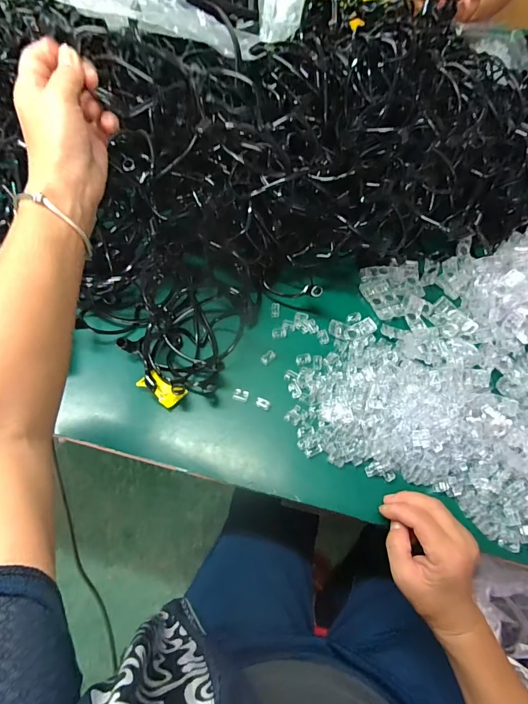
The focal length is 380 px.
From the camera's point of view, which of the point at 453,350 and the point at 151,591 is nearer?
the point at 453,350

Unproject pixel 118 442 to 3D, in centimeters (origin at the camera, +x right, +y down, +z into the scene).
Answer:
(-15.4, 9.6, 40.3)

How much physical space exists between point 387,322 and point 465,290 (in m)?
0.122

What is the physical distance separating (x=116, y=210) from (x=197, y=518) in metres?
0.847

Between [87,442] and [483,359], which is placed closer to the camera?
[87,442]

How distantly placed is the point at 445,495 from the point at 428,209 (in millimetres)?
349

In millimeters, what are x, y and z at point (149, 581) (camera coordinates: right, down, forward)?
(-281, 567, 929)

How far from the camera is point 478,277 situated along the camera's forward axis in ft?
1.716

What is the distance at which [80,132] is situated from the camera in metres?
0.298

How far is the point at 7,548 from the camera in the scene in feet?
0.597

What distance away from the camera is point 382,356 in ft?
1.503

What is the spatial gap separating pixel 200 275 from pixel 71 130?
0.231 metres

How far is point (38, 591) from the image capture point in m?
0.176

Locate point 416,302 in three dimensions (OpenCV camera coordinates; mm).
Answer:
(201, -64, 506)

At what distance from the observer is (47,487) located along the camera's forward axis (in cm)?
23.7

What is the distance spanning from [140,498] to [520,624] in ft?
2.933

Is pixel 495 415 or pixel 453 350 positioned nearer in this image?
pixel 495 415

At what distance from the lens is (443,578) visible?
31.5 cm

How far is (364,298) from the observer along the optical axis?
0.514 metres

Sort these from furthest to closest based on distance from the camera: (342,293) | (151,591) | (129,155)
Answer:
(151,591), (342,293), (129,155)

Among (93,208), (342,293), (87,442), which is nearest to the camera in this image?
(93,208)

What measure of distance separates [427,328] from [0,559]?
0.469m

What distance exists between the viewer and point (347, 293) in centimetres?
51.7
